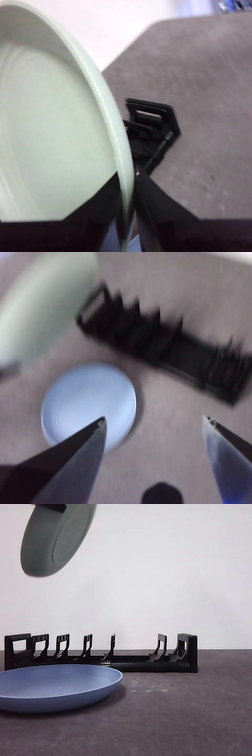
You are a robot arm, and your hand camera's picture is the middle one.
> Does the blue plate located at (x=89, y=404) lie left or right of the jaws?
left
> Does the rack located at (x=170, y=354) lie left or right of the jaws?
right
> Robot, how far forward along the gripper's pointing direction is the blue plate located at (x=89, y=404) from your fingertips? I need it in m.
0.345 m
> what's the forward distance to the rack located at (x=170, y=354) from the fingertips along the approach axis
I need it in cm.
41.3 cm
